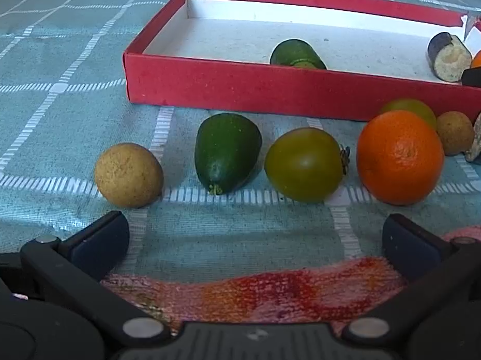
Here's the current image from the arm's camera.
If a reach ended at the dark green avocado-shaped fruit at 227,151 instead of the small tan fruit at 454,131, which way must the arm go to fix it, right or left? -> right
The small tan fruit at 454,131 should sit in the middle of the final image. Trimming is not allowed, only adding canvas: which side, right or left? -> right
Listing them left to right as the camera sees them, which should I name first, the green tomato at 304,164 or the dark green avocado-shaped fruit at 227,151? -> the dark green avocado-shaped fruit
